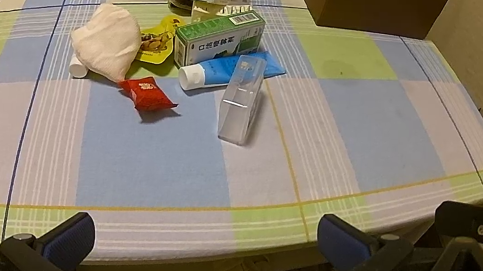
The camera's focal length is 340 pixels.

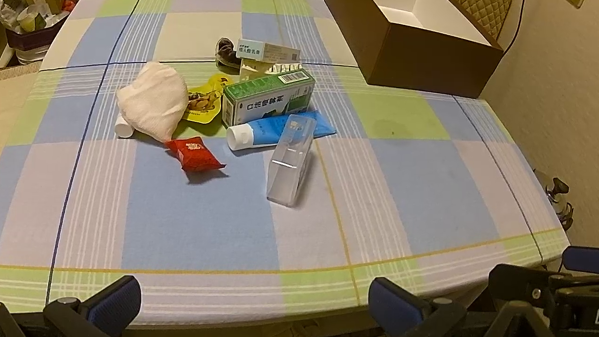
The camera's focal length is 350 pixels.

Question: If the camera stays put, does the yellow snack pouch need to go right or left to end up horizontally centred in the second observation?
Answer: right

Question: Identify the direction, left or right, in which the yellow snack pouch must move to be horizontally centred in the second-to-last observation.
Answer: right

